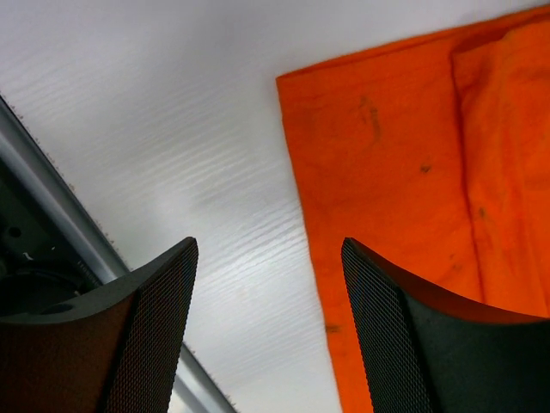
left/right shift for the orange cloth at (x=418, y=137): 9.3 centimetres to the right
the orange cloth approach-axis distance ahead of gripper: 8.6 centimetres
